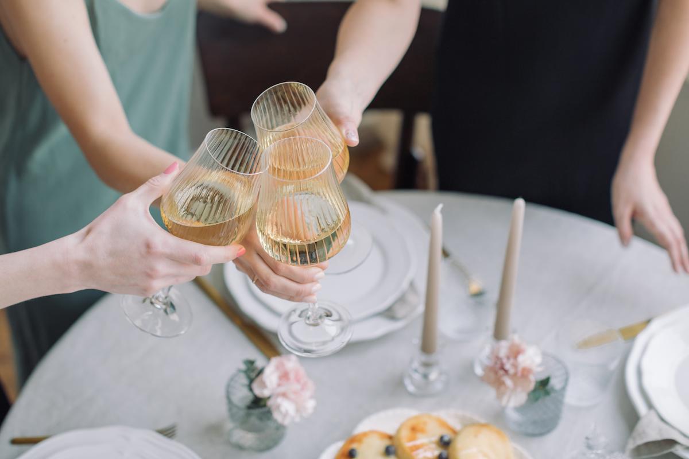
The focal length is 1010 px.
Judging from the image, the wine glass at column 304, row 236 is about 21.9cm long.
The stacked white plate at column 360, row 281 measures 25.7cm across.
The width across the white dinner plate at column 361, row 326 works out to 25.8cm.
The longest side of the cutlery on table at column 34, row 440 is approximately 19.9cm.
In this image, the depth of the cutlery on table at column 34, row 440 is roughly 118.6cm.
